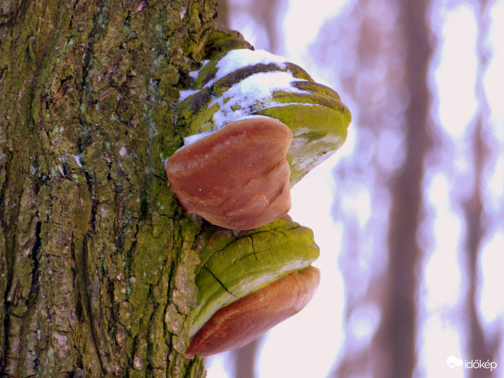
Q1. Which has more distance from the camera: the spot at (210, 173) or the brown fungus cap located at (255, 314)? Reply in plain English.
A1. Comparing how far the brown fungus cap located at (255, 314) and the spot at (210, 173) are from the camera, the farther is the brown fungus cap located at (255, 314).

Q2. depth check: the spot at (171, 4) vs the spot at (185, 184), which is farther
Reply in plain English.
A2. Between the spot at (171, 4) and the spot at (185, 184), the greater distance from the camera belongs to the spot at (171, 4).

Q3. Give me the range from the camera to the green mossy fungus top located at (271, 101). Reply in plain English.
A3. By my estimate, the green mossy fungus top located at (271, 101) is 41.4 centimetres from the camera.

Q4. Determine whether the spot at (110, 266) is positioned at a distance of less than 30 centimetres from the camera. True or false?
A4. False

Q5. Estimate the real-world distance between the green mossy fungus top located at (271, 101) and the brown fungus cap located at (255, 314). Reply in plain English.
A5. distance from the green mossy fungus top located at (271, 101) to the brown fungus cap located at (255, 314) is roughly 16.4 centimetres

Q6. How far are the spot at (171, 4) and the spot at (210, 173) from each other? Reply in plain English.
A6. A straight line from the spot at (171, 4) to the spot at (210, 173) would be 16.8 centimetres long.

